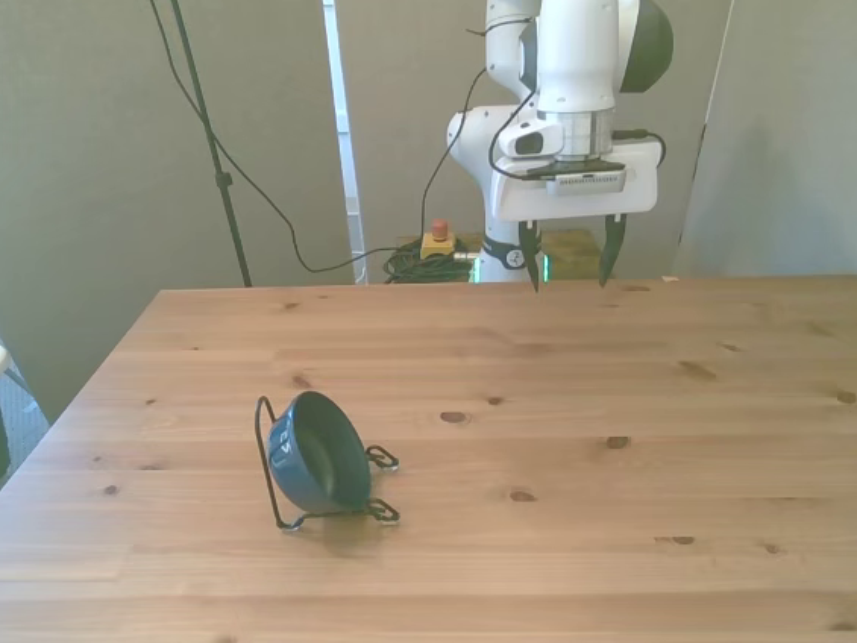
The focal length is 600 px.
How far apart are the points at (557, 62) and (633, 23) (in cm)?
13.5
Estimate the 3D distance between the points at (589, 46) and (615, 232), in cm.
22.2
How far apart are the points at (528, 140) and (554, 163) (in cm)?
5.0
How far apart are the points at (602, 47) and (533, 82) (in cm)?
9.8
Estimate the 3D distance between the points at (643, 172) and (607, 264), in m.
0.120
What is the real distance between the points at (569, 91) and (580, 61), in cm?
3.1
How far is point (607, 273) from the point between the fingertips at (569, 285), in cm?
5.0
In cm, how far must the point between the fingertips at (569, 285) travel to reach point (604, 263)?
5.3
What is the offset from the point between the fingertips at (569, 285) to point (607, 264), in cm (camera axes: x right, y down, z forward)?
4.2, -2.5, -2.5
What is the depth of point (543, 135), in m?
0.659
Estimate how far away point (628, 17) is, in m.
0.687
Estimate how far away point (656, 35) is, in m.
0.681
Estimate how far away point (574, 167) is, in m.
0.680
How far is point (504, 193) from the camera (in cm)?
70.3
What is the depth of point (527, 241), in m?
0.740
